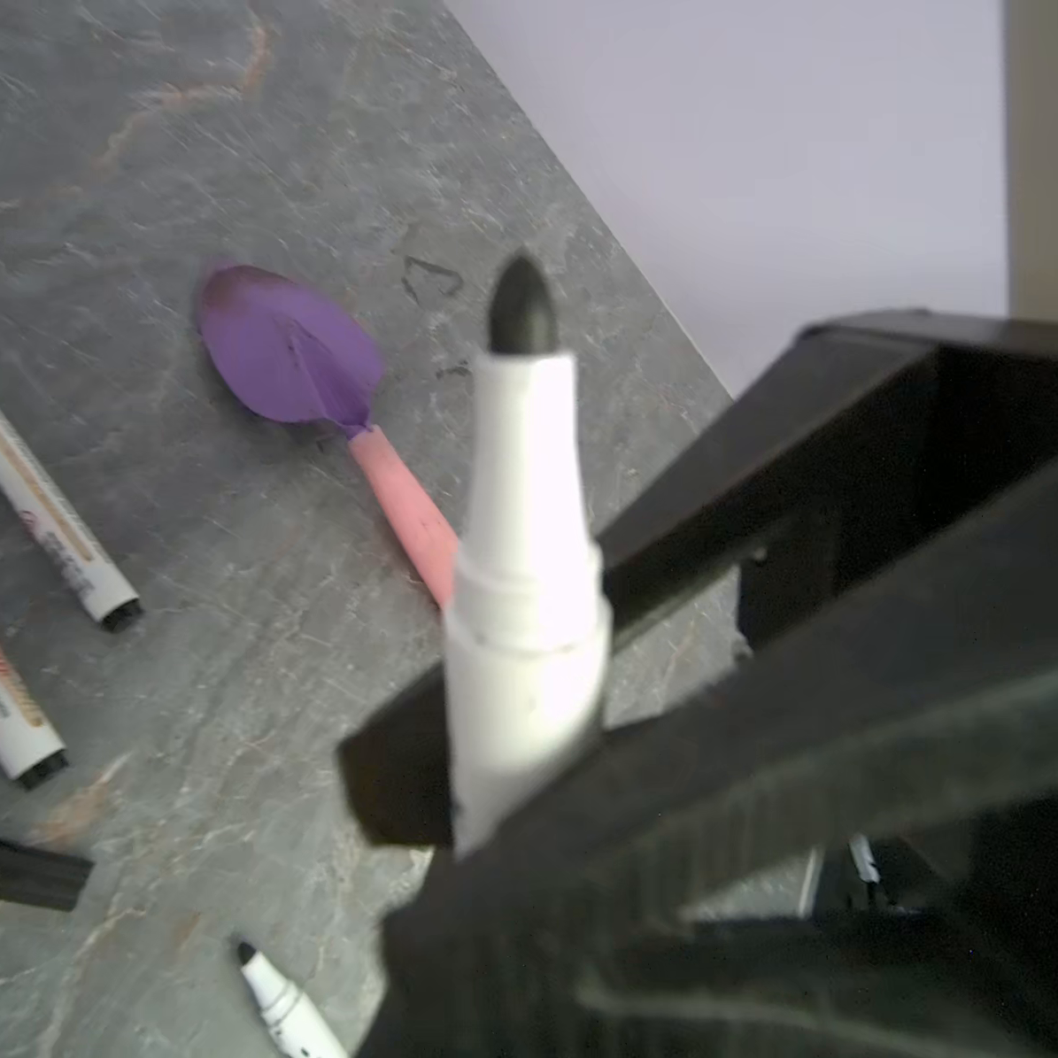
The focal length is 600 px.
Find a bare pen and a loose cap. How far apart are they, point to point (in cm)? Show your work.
Bare pen: at (525, 569), depth ≈ 5.0 cm
Loose cap: at (14, 868), depth ≈ 17.1 cm
Gap across the image ≈ 16.9 cm
Depth gap = 17.1 − 5.0 = 12.1 cm
Straight-line distance = √(gap across the image² + depth gap²) = √(16.9² + 12.1²) = 20.8 cm
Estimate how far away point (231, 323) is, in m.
0.271
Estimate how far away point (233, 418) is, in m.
0.269
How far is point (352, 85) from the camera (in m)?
0.407
